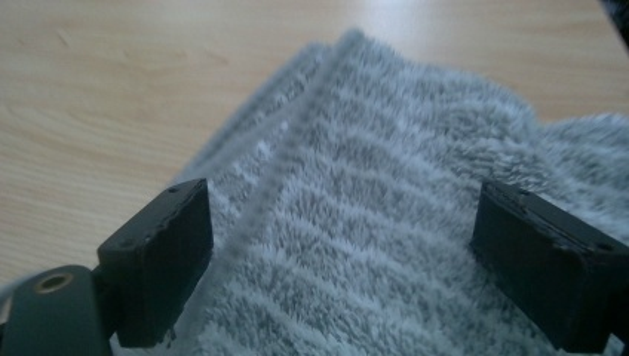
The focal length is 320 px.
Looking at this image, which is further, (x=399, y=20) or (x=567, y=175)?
(x=399, y=20)

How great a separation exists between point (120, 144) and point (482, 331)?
0.527ft

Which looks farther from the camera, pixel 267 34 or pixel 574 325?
pixel 267 34

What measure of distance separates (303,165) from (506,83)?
12.1cm

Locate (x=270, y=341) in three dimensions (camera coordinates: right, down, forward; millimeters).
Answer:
(-12, 45, 88)

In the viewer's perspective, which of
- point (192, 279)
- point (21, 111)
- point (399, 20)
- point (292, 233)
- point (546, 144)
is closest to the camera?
point (192, 279)

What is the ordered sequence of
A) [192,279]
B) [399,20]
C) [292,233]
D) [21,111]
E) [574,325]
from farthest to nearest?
1. [399,20]
2. [21,111]
3. [292,233]
4. [192,279]
5. [574,325]

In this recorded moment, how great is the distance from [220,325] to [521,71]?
0.624ft

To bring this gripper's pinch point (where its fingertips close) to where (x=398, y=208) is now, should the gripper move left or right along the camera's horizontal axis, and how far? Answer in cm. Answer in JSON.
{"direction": "right", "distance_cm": 2.1}

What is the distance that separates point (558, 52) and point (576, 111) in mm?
47

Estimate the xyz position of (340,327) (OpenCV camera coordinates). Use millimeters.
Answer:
(8, 41, 89)

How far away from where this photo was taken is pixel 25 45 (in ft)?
0.62

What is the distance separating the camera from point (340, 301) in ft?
0.30

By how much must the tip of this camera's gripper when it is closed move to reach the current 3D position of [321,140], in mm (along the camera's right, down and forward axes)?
(-6, -25, 27)

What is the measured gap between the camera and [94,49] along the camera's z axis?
0.19 m

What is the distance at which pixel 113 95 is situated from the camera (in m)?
0.17

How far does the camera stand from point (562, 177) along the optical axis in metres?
0.12

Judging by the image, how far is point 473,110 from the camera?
13.7cm

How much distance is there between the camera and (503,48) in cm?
18.4

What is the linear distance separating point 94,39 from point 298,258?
191 millimetres

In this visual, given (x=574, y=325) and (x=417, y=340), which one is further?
(x=417, y=340)

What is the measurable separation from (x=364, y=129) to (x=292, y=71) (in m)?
0.06

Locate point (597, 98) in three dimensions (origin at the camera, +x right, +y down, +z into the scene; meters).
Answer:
(0.144, -0.041, 0.162)

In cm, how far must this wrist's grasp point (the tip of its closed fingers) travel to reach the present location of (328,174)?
1.7

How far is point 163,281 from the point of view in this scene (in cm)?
7.0

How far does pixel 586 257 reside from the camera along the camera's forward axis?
0.06m

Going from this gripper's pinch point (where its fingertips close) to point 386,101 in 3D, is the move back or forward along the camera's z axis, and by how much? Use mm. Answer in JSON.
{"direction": "forward", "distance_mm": 42}
